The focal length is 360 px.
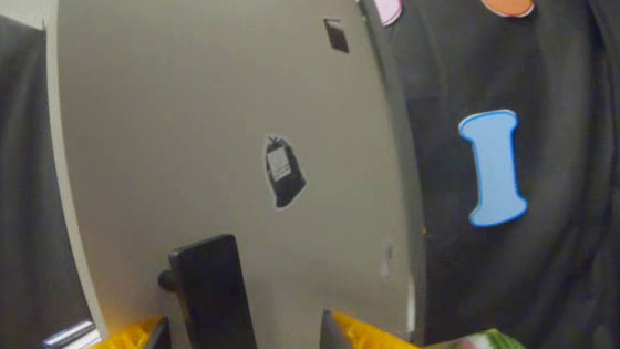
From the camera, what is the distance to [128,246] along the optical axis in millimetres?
132

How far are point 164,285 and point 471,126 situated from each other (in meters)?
0.81

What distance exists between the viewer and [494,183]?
31.66 inches

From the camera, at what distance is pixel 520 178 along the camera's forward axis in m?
0.80

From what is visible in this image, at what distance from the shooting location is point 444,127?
31.46 inches

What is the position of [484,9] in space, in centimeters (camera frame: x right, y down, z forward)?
(46.4, -47.0, 75.8)

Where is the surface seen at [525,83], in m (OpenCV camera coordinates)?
(0.551, -0.255, 0.771)

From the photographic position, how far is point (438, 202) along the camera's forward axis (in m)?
0.82

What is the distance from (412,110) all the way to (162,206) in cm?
74.0

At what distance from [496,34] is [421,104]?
0.31 metres

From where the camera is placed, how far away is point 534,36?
75.4 cm

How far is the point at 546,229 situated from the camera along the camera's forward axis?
0.80 m

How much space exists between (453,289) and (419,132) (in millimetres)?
458

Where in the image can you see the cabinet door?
(205,98)

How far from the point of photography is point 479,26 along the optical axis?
765 mm
